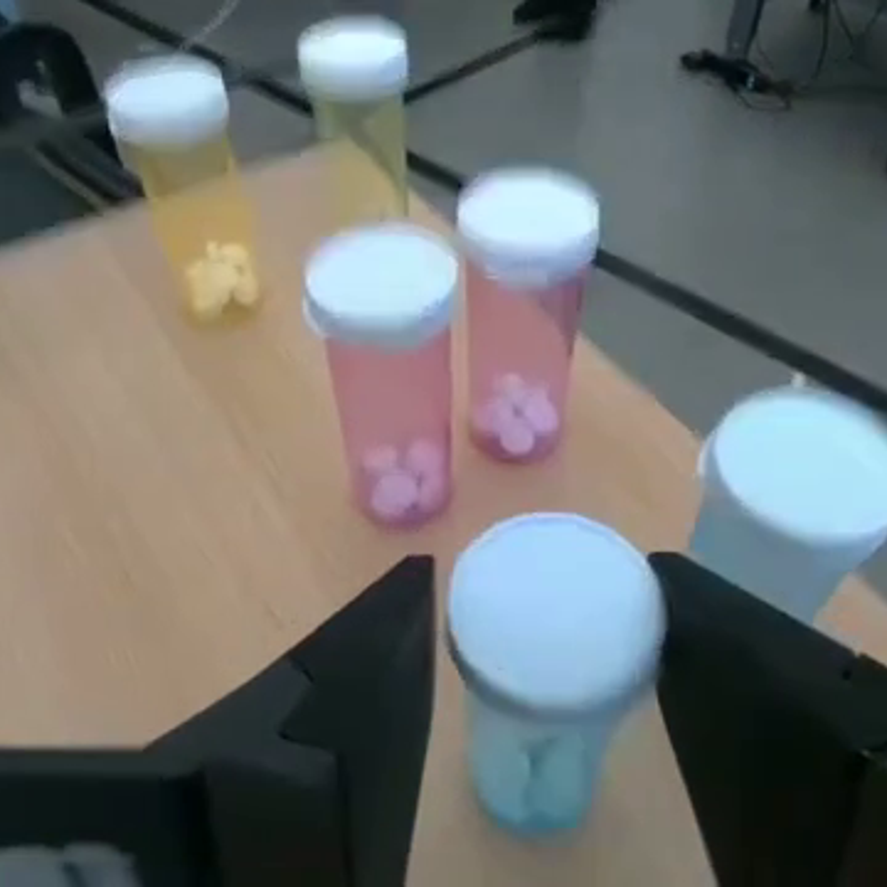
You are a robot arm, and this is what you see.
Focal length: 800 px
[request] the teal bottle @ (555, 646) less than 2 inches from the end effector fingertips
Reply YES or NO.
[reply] YES
